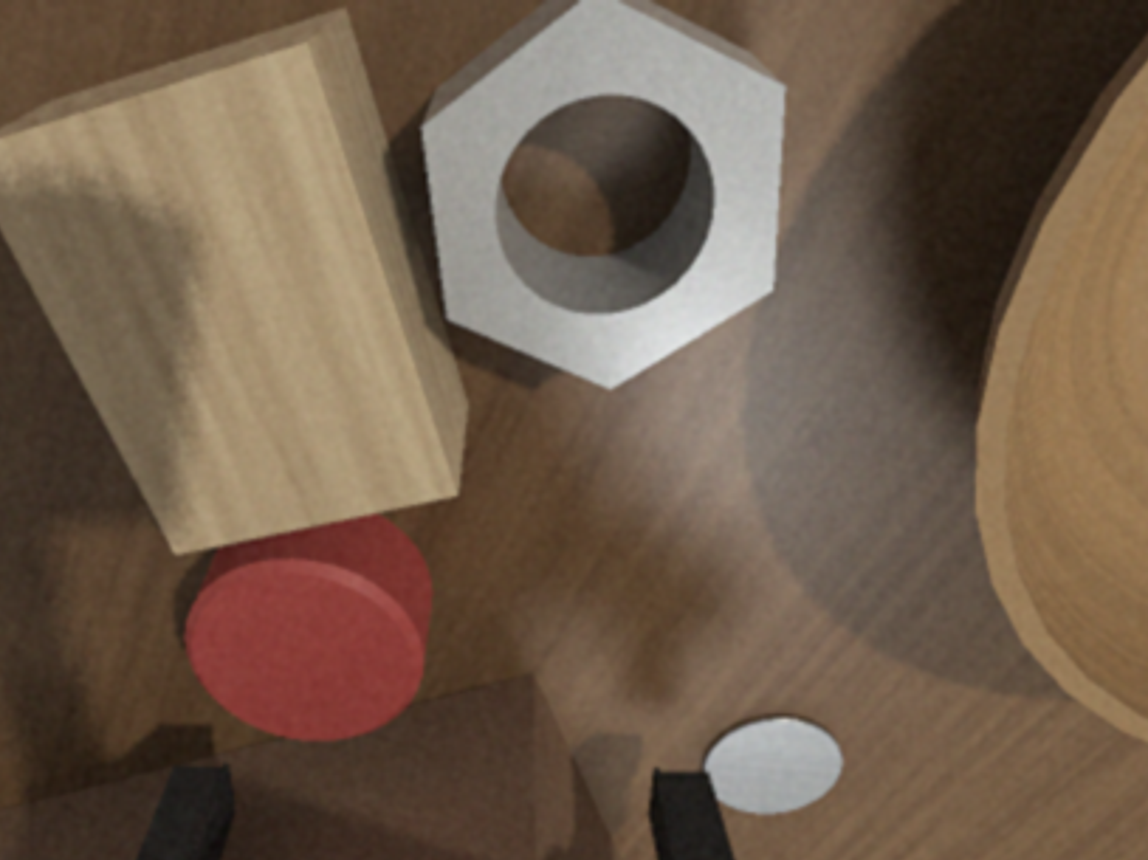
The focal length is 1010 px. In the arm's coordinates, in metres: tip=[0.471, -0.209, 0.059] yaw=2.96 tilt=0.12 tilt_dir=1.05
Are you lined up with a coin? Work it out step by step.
Coin: pixel (774, 762)
Spot straight below the gripper: (448, 708)
Gap right in the picture: about 0.061 m
Gap up in the picture: about -0.009 m
Picture right, in the arm's axes = (cos(yaw), sin(yaw)) = (cos(2.96), sin(2.96)) = (-0.984, 0.181)
Picture up, in the arm's axes = (-sin(yaw), cos(yaw)) = (-0.181, -0.984)
Move = gap right * picture right + gap up * picture up = 0.061 * (-0.984, 0.181) + (-0.009) * (-0.181, -0.984) = (-0.058, 0.020) m
Target = tip + move = (0.471, -0.209) + (-0.058, 0.020) = (0.413, -0.189) m
Distance to move = sqrt((-0.058)^2 + 0.020^2) = 0.061 m
Lined up (within 0.02 m)? 0.061 >= 0.02, so no
